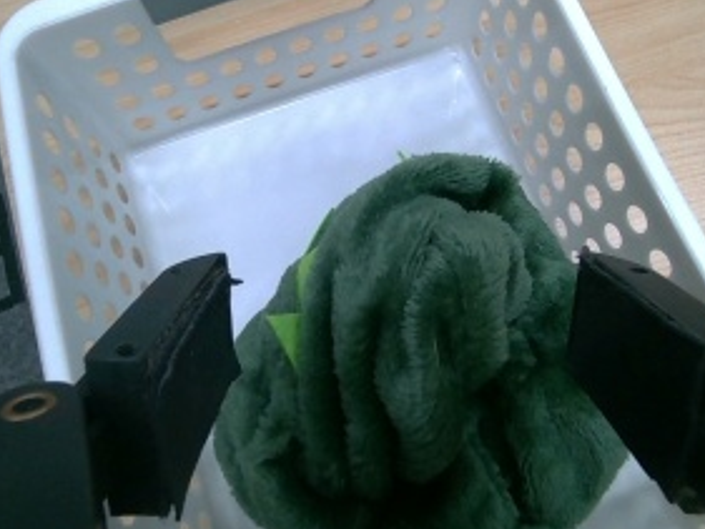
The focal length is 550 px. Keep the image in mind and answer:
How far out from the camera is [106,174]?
0.673ft

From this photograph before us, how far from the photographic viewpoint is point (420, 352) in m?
0.11

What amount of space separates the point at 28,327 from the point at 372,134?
2.667 ft

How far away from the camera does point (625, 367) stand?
0.09m

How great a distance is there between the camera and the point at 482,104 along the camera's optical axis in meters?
0.23

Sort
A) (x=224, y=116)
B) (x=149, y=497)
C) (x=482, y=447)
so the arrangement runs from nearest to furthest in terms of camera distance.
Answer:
(x=149, y=497) < (x=482, y=447) < (x=224, y=116)

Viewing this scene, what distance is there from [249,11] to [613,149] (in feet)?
0.59

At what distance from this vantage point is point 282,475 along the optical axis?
5.47 inches

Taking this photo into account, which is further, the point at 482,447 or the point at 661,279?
the point at 482,447

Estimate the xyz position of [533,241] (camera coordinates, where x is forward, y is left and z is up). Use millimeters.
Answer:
(163, -54, 7)

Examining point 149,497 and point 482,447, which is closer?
point 149,497

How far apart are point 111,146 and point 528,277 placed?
0.555ft

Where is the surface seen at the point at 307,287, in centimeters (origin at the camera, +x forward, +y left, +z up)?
(13.6, 1.1, -0.6)

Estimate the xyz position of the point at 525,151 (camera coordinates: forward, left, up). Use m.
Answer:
(0.212, -0.067, 0.044)

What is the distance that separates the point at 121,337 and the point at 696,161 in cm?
23.9

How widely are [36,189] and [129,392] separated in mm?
110

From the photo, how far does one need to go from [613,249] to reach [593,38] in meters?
0.07

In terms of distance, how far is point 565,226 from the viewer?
7.91 inches

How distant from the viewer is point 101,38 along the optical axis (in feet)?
0.58

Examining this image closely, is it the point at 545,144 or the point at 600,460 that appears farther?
the point at 545,144

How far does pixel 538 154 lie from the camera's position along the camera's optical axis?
203mm

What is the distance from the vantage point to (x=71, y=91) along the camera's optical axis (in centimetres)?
18.8

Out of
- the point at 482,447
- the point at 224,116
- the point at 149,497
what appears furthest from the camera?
the point at 224,116
